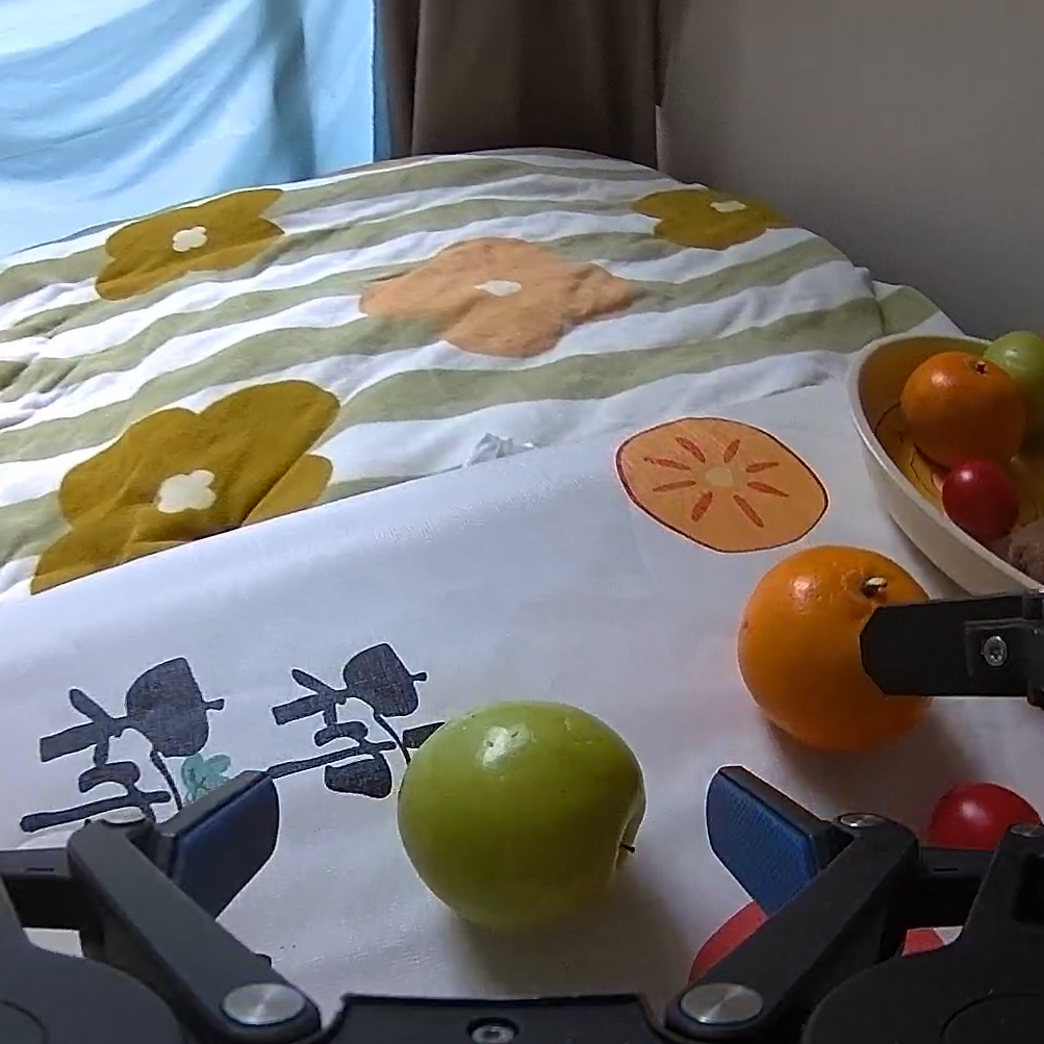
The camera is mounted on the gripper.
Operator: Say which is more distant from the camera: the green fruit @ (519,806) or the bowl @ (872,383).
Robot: The bowl.
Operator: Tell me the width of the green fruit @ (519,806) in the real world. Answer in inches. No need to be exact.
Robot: ~2 inches.
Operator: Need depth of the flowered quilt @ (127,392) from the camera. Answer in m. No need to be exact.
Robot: ~0.70 metres.
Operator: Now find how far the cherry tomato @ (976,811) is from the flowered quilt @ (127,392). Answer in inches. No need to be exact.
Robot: ~30 inches.
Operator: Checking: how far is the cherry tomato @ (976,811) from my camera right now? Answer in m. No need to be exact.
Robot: ~0.17 metres.
